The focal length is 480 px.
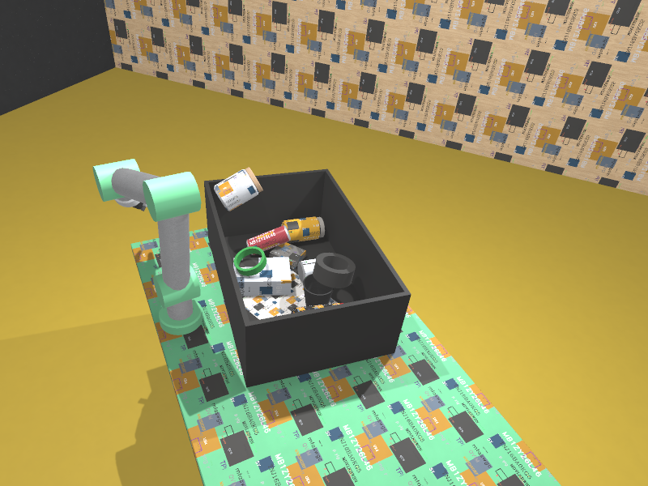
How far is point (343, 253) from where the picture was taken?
4.990 feet

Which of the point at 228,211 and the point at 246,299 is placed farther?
the point at 228,211

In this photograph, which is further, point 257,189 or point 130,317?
point 130,317

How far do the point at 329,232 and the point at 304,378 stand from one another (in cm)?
56.8

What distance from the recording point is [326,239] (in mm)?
1639

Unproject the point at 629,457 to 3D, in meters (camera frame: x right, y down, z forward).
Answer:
(1.218, 0.853, 1.913)

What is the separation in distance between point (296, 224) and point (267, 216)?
4.27 inches

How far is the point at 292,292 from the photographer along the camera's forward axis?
142.3cm

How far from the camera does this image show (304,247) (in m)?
1.595

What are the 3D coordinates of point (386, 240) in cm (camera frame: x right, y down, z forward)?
(37.6, -1.2, 288.0)

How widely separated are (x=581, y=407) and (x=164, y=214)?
197.1cm

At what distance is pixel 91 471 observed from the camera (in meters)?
1.684

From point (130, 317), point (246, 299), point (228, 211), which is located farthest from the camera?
point (130, 317)

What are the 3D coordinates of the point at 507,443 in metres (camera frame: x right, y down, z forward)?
(0.423, 0.462, 1.107)

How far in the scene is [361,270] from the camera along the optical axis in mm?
1392

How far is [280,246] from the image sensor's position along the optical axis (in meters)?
1.544

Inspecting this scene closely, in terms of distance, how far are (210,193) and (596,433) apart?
1.824 metres

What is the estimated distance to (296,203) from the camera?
1.613 m

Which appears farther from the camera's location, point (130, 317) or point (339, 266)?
point (130, 317)

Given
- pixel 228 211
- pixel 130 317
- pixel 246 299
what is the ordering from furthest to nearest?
pixel 130 317
pixel 228 211
pixel 246 299

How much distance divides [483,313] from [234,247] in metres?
1.479

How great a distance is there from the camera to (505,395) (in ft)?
6.854

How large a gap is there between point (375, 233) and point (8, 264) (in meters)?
1.984
